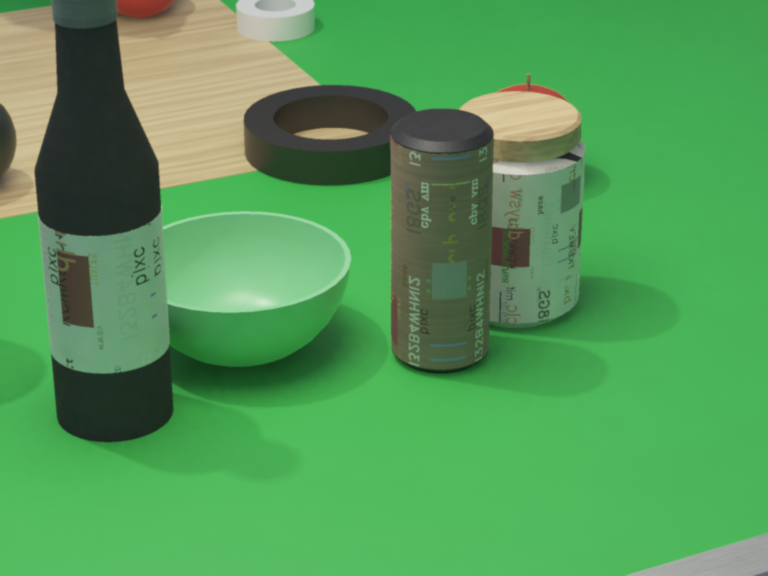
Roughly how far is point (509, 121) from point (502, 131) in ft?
0.05

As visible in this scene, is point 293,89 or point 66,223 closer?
point 66,223

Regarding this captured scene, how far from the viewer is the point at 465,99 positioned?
1406 millimetres

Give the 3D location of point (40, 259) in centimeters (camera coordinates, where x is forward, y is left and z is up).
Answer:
(118.2, 20.5, 1.7)

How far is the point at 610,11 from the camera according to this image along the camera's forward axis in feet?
5.15

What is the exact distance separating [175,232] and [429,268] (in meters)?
0.16

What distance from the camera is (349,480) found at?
38.04 inches

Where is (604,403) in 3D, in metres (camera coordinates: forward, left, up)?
(1.031, -0.115, -0.060)

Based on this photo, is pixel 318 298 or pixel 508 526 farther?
pixel 318 298

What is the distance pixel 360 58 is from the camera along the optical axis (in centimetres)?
148.0

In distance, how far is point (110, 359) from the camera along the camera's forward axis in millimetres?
976

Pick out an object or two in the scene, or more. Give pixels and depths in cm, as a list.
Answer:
- can (441,239): 101.8 cm
- bowl (250,279): 112.1 cm

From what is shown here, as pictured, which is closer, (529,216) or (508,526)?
(508,526)

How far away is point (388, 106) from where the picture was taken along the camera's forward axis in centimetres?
133.0

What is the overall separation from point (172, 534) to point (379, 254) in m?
0.31

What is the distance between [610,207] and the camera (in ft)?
4.08

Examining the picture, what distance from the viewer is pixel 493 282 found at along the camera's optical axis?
42.80 inches

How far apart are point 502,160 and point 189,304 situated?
7.66 inches
